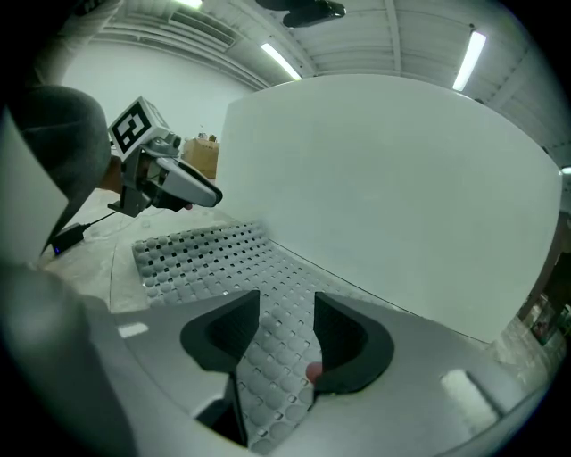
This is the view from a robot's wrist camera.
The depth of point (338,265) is 0.33 m.
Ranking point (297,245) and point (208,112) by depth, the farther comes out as point (208,112).
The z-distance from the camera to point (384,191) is 0.25 m.
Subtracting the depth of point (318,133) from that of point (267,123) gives 0.08 m.
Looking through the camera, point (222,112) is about 1.97 m away.
